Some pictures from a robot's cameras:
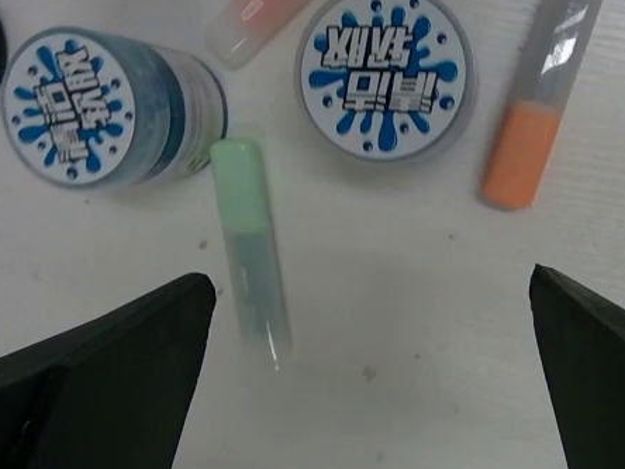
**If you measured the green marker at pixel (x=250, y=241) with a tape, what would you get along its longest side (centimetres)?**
10.3

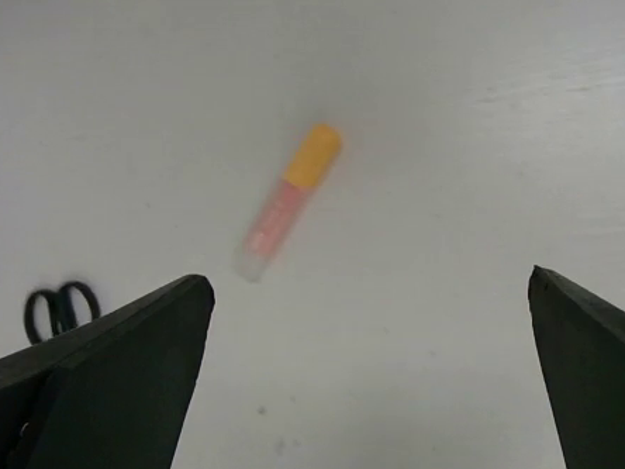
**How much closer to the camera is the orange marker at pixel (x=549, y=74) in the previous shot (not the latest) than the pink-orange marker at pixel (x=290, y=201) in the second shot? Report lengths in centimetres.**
14.1

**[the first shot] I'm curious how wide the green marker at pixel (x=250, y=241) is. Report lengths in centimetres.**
2.5

